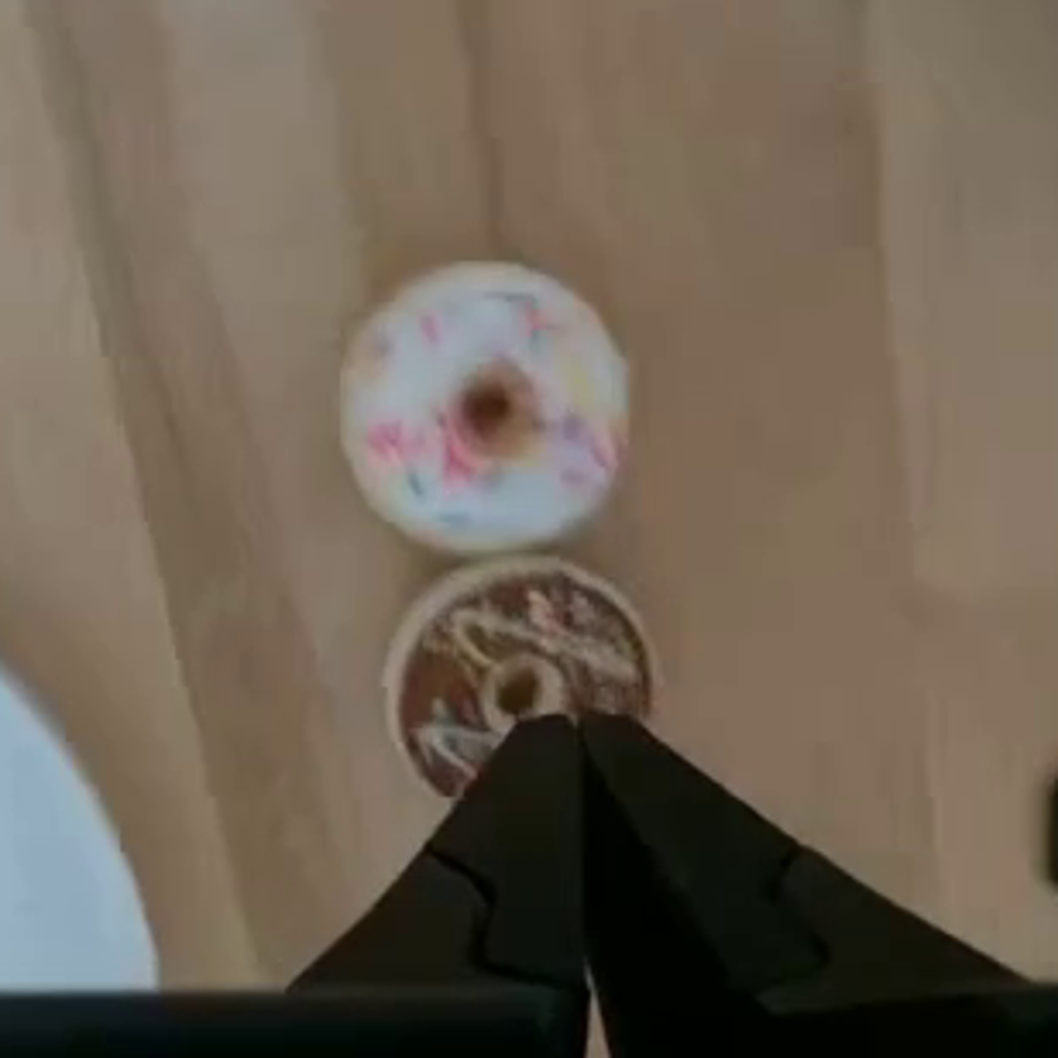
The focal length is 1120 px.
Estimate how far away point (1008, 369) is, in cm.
20.7
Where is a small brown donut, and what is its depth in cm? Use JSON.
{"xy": [520, 664], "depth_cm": 19.5}
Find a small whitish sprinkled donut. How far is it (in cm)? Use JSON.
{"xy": [486, 407], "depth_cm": 18.9}
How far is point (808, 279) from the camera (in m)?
0.20
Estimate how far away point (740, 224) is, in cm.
19.8
